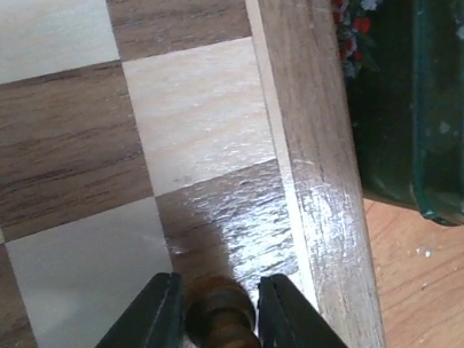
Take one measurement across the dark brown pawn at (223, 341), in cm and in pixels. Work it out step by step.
Actual size ~ 1.1 cm
Endpoints: (198, 347), (255, 335)
Size in the image = sqrt((255 - 198)**2 + (347 - 335)**2) = 58 px
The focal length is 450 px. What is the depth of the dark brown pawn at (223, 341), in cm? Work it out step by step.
Distance = focal length * actual size / size in the image = 450 * 1.1 / 58 = 8.5 cm
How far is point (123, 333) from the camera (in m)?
0.067
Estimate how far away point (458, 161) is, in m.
0.091
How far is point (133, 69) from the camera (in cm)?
9.3
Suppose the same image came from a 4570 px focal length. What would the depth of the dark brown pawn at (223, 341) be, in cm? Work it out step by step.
Distance = focal length * actual size / size in the image = 4570 * 1.1 / 58 = 86.7 cm
